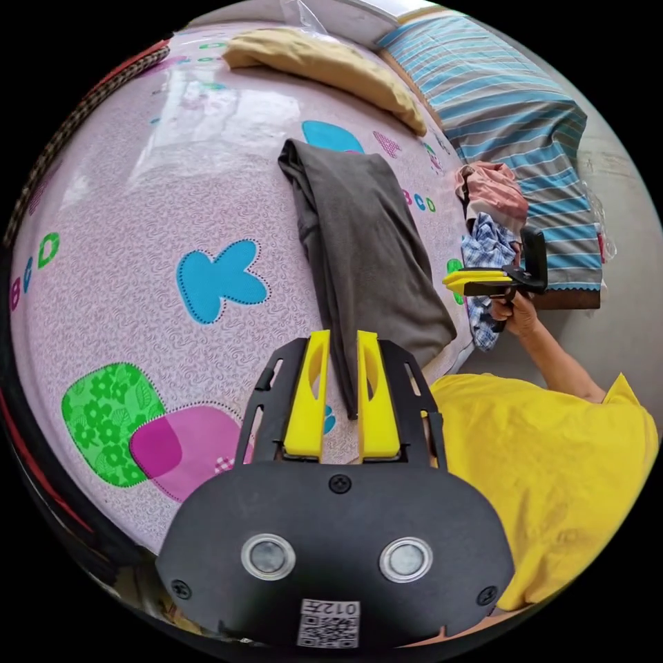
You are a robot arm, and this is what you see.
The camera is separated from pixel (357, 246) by 223 mm.
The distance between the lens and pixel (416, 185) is 377 mm.
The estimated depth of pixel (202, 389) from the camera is 164 mm.
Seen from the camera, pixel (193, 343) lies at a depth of 161 mm.
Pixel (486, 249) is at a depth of 499 mm.
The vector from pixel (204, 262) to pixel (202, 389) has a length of 128 mm.
